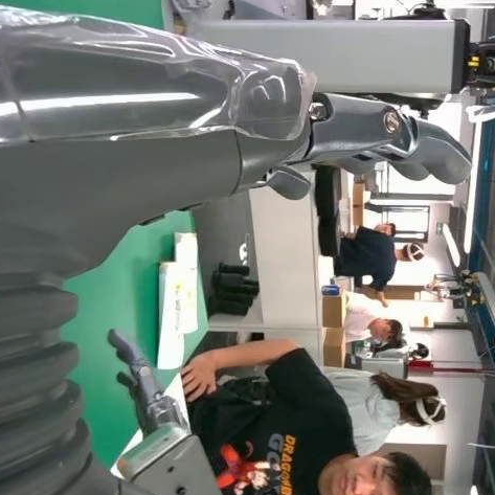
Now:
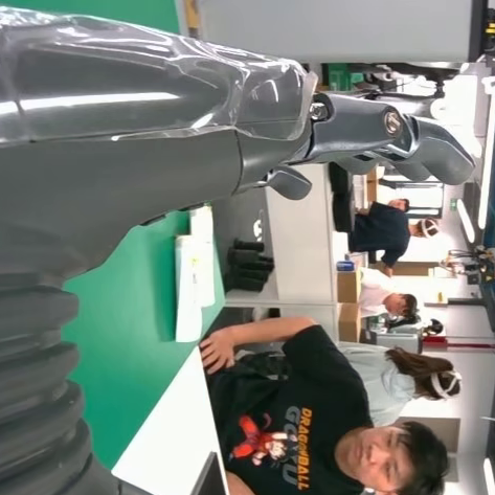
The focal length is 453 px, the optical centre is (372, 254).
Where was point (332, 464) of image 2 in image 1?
[315, 494]
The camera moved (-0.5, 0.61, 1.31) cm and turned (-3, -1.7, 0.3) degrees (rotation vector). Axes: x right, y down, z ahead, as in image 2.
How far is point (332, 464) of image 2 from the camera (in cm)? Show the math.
In image 1: (315, 494)
Lens distortion: small
Without the rotation = (315, 494) rotated by (3, 1.7, -0.3) degrees = (331, 464)
Disparity in x = 331 - 332 = -1 px, too small to triangulate
Depth ≈ 118.3 cm
